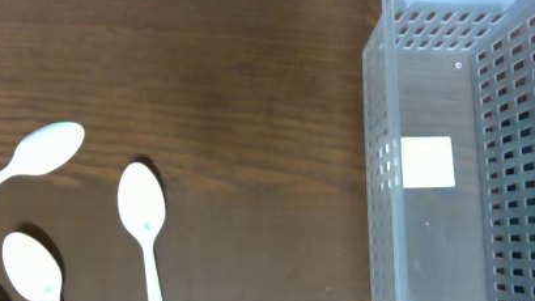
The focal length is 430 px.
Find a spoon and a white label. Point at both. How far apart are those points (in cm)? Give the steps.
Spoon: pixel (49, 147), depth ≈ 35.8 cm
White label: pixel (427, 149), depth ≈ 37.7 cm
Gap across the image ≈ 32.7 cm
Depth gap = 37.7 - 35.8 = 1.9 cm
Total distance = √(gap across the image² + depth gap²) = √(32.7² + 1.9²) = 32.8 cm
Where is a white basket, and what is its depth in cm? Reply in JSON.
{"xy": [479, 263], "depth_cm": 36.8}
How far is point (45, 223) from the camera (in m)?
0.354
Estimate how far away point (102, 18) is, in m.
0.375
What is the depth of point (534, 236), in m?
0.319
